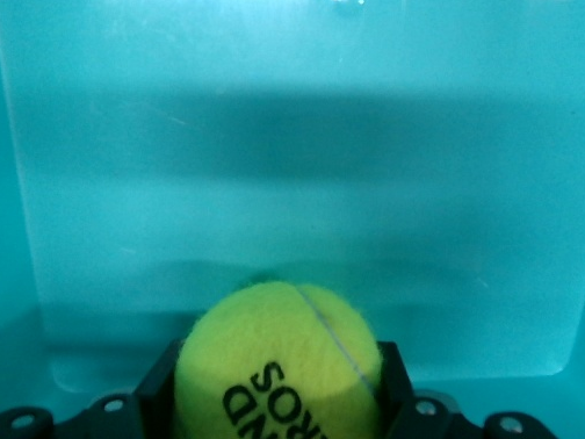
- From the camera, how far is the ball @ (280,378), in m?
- 0.116 m
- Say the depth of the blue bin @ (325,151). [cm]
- 15.9 cm
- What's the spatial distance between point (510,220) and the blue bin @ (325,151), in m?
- 0.079 m
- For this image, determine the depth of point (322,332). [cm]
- 12.5 cm
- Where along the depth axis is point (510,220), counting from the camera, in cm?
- 17.3 cm
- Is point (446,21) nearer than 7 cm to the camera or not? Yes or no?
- No
